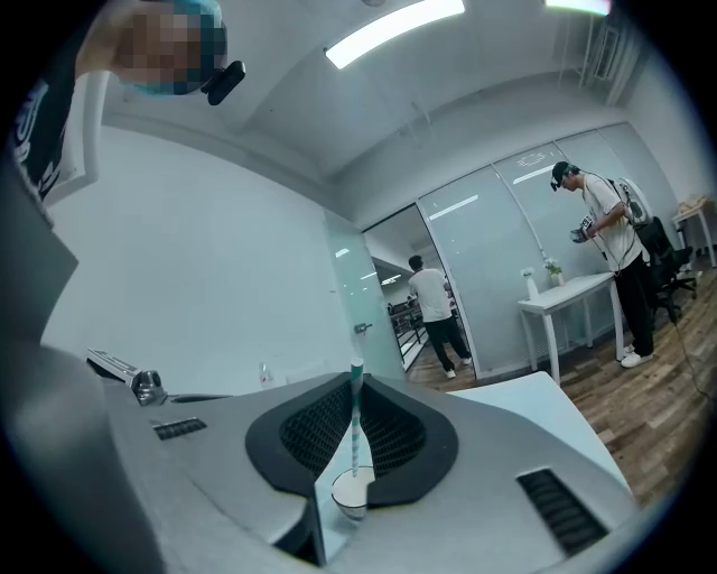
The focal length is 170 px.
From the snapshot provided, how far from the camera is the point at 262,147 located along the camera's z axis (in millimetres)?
1491

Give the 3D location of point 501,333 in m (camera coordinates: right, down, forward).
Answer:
(1.540, 0.515, 1.498)

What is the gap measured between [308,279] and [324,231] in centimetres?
68.7

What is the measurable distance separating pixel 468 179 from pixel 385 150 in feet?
4.469

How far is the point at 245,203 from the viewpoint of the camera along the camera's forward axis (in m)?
1.054

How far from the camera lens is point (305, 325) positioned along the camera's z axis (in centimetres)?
117.8

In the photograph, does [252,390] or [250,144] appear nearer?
[252,390]

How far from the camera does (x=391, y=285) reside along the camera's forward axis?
13.534ft

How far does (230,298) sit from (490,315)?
228.6 cm

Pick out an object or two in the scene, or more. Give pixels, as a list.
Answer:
- straw (354, 417)

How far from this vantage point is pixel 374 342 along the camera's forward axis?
5.474 feet

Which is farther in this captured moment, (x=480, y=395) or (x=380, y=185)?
(x=380, y=185)

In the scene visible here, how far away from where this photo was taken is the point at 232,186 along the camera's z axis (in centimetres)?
98.1

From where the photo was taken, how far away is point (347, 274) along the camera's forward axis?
5.583ft

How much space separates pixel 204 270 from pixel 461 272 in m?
2.236

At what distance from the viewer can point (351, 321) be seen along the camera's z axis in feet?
5.343

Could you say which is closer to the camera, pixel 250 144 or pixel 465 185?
pixel 250 144

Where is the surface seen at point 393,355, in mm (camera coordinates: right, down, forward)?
(406, 832, 1919)
